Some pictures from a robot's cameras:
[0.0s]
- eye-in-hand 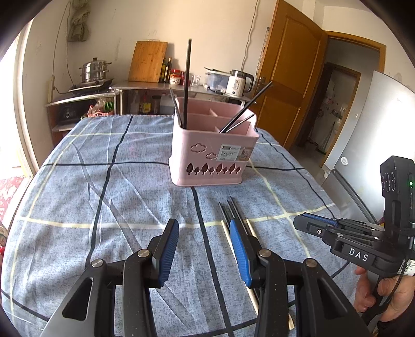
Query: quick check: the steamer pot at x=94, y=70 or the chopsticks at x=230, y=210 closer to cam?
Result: the chopsticks
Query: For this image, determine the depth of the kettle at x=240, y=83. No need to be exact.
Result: ~111 centimeters
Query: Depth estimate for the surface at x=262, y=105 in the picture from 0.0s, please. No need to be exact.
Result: ~138 centimeters
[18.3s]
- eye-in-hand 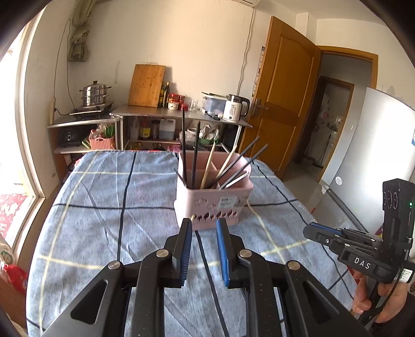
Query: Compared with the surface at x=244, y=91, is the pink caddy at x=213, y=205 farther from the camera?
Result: no
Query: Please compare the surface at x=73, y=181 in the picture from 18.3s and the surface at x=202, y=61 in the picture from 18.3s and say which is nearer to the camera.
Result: the surface at x=73, y=181 in the picture from 18.3s
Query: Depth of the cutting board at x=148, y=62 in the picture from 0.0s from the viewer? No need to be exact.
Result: ~112 centimeters
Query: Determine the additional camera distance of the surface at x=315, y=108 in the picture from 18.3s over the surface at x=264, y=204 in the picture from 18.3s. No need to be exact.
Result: ~196 centimeters
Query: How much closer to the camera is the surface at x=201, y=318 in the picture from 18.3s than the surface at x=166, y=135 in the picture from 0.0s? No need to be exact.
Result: 24 centimeters
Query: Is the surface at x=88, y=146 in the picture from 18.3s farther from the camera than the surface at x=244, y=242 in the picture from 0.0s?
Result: yes
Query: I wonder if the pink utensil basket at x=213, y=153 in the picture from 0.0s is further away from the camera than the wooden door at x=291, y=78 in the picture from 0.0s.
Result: no
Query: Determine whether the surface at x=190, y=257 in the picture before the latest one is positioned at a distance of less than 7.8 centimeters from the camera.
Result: no
